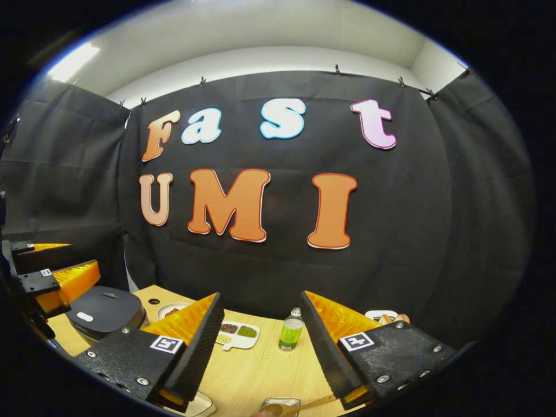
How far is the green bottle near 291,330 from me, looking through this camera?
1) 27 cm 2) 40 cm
2) 40 cm
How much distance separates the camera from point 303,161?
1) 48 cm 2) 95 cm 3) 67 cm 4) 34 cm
3) 67 cm
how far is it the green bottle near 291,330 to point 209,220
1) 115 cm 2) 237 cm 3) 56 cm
3) 56 cm
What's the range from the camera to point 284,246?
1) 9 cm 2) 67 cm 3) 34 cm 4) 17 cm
2) 67 cm
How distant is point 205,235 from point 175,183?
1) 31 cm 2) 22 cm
1) 31 cm
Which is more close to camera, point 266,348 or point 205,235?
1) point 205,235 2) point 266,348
2) point 266,348
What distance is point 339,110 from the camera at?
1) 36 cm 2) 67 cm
2) 67 cm
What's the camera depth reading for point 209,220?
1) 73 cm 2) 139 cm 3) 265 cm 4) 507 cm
1) 73 cm
